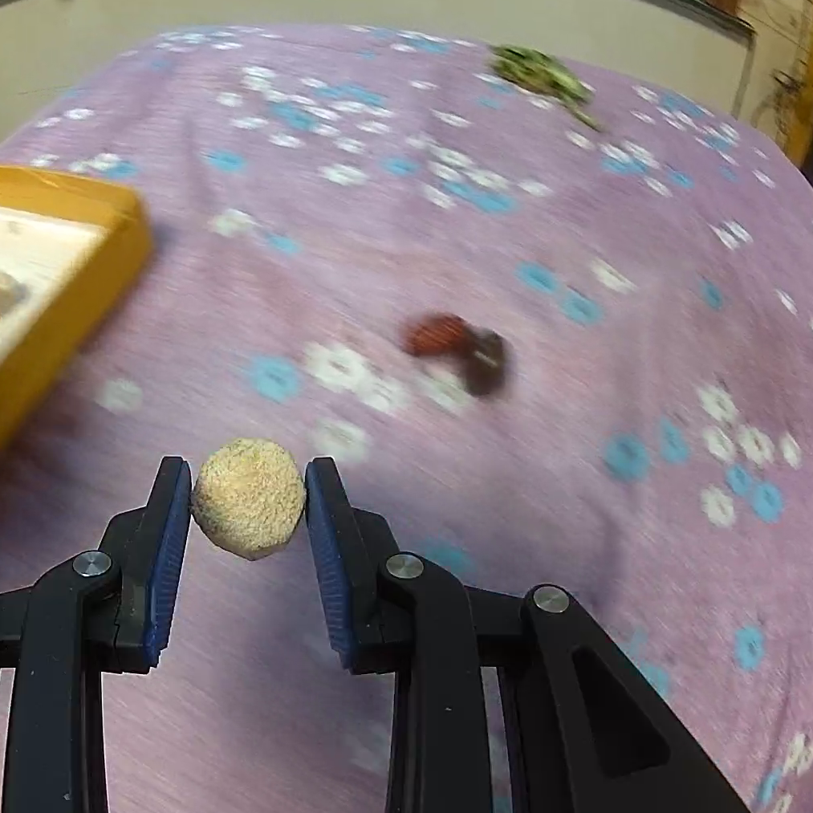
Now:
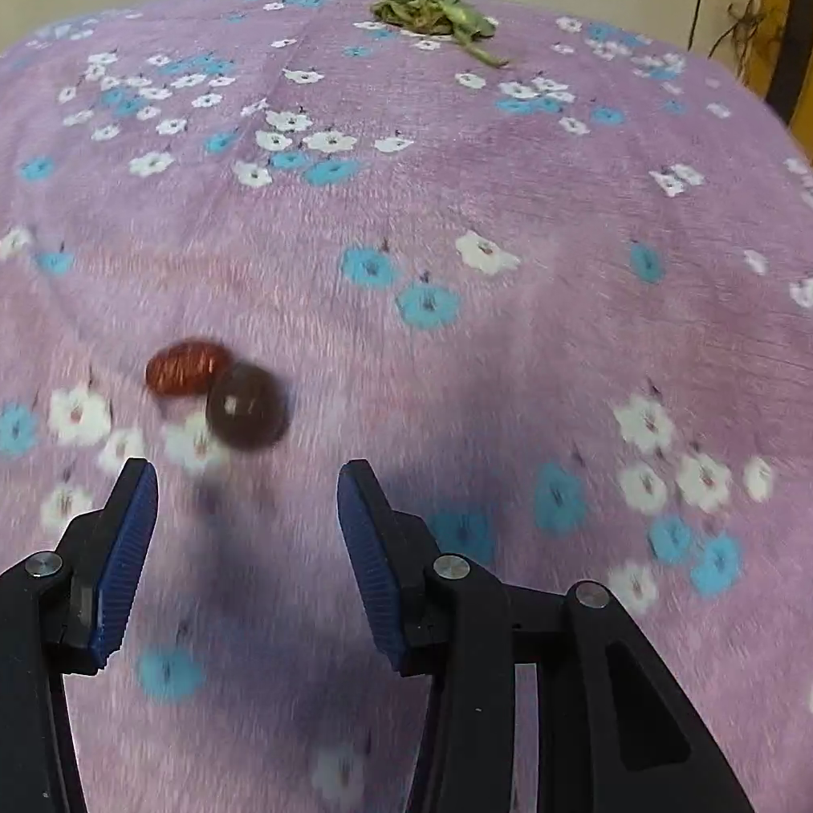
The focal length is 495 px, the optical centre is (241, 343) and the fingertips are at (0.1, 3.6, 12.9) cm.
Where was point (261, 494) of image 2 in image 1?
[500, 430]
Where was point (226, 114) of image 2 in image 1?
[395, 142]
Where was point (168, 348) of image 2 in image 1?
[418, 317]
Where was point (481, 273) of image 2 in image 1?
[609, 289]
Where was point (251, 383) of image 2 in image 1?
[494, 346]
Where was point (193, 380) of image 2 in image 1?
[450, 341]
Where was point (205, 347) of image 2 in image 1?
[454, 318]
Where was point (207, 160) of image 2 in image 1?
[395, 180]
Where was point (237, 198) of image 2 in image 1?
[432, 214]
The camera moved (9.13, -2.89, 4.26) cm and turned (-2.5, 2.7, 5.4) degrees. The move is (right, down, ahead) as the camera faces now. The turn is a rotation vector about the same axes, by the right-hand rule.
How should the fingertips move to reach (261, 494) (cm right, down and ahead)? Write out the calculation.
In image 1: (500, 430)
Lens distortion: too large to triangulate
Depth by eye ≈ 14.3 cm
Right of the camera = (x - centre x) × depth / focal length = (261 - 241) × 14.3 / 495 = 0.6 cm
Down from the camera = (y - centre y) × depth / focal length = (494 - 343) × 14.3 / 495 = 4.4 cm
From the fingertips = (right, down, depth) - fingertips = (0.6, 4.4, 14.3) - (0.1, 3.6, 12.9) = (0.5, 0.8, 1.4) cm
Between the fingers? maybe
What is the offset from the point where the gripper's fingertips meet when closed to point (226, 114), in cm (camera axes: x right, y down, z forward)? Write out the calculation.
In image 1: (395, 142)
Lens distortion: too large to triangulate
Depth by eye ≈ 28.0 cm
Right of the camera ≈ -0.9 cm
Down from the camera ≈ -14.1 cm
From the fingertips = (right, down, depth) - fingertips = (-0.9, -14.1, 28.0) - (0.1, 3.6, 12.9) = (-1.0, -17.7, 15.1) cm
Between the fingers? no
